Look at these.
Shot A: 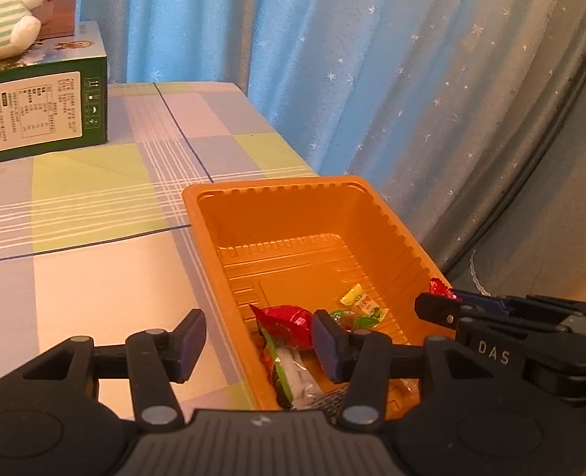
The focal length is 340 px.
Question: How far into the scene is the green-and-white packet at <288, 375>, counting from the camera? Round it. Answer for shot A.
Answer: The z-distance from the camera to the green-and-white packet at <288, 375> is 25 centimetres.

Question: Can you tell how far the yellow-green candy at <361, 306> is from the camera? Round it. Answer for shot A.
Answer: The yellow-green candy at <361, 306> sits 34 centimetres from the camera.

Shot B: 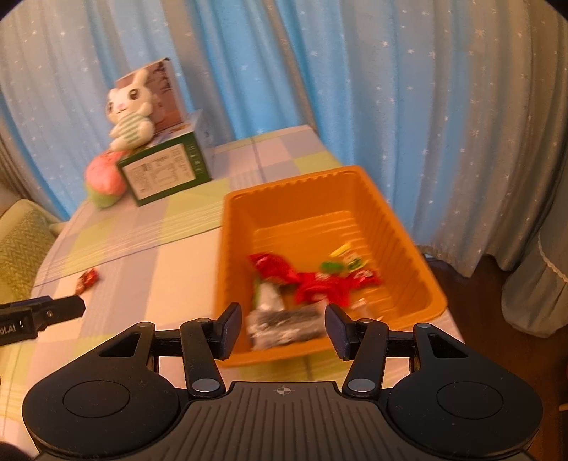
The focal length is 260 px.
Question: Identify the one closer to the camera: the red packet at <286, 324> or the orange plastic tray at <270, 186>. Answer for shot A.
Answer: In the comparison between the red packet at <286, 324> and the orange plastic tray at <270, 186>, the closer to the camera is the red packet.

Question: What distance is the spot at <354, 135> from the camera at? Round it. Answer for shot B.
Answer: The camera's distance to the spot at <354, 135> comes out to 84 centimetres.

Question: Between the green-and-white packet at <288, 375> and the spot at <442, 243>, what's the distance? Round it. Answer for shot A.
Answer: The real-world distance between the green-and-white packet at <288, 375> and the spot at <442, 243> is approximately 126 centimetres.

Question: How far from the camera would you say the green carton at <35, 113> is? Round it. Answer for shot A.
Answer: From the lens, the green carton at <35, 113> is about 32 centimetres away.

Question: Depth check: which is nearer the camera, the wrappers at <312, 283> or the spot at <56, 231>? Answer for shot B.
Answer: Of the wrappers at <312, 283> and the spot at <56, 231>, the lower depth value goes to the wrappers at <312, 283>.

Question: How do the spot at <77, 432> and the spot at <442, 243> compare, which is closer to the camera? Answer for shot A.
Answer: The nearer to the camera, of the spot at <77, 432> and the spot at <442, 243>, is the spot at <77, 432>.

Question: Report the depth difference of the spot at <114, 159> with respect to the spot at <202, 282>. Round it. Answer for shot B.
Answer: With the spot at <202, 282> set to zero depth, the spot at <114, 159> sits at 22 centimetres.

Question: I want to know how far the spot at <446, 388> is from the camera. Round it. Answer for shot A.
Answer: The camera sees the spot at <446, 388> at a depth of 7 centimetres.

